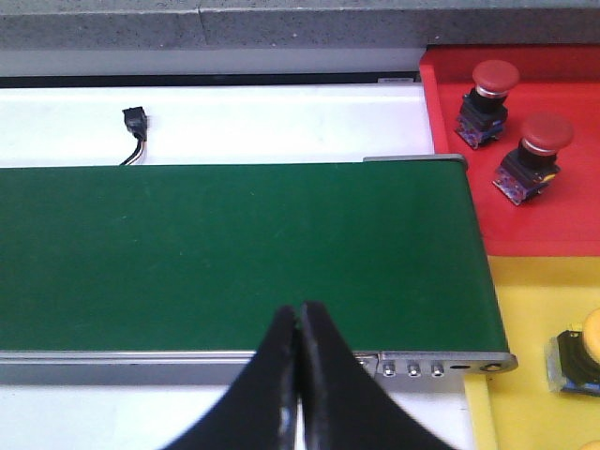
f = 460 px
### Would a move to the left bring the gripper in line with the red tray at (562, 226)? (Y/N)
N

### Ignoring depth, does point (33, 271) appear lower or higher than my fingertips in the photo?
higher

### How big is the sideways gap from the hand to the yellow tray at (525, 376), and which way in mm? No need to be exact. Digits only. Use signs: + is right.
154

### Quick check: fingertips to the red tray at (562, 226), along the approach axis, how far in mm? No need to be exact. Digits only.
265

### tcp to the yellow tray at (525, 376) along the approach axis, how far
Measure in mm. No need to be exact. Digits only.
166

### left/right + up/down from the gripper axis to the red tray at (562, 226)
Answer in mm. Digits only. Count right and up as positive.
218, -75

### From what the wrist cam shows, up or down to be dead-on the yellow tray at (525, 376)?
down

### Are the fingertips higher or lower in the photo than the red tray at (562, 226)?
lower

